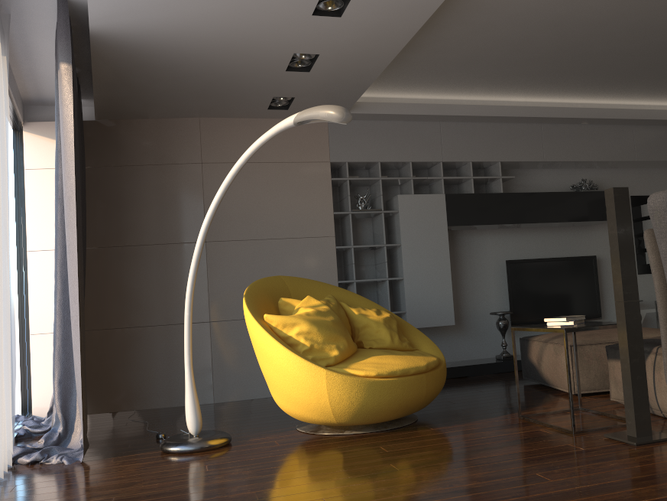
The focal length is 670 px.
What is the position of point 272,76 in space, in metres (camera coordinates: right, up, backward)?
(-0.45, 1.30, -5.09)

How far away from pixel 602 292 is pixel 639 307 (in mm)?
4245

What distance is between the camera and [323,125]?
6306 mm

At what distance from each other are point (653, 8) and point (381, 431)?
3454 mm

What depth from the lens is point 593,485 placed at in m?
2.56

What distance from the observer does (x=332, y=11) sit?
4.07 metres

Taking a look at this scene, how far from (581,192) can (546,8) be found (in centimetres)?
284

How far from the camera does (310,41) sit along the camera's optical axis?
4440mm

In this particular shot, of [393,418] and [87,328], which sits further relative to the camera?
[87,328]

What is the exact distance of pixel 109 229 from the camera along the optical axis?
592 cm

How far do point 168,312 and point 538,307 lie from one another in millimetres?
3707

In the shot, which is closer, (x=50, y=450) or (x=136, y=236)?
(x=50, y=450)

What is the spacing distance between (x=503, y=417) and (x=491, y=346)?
9.30 ft

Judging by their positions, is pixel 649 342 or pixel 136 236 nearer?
pixel 649 342

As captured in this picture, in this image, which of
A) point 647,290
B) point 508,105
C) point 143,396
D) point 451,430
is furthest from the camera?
point 647,290

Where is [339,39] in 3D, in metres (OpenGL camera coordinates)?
(0.04, 1.38, -4.42)

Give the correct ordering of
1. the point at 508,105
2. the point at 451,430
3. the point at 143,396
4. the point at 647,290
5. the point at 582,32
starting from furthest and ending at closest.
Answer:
the point at 647,290
the point at 508,105
the point at 143,396
the point at 582,32
the point at 451,430

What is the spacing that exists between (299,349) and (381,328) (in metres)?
0.80

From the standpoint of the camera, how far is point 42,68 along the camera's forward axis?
206 inches

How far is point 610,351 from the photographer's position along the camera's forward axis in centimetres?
424

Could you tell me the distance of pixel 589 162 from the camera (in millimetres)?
7016

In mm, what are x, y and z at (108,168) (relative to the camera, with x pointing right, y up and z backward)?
(-1927, 705, -5962)

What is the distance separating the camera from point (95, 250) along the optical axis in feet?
19.3
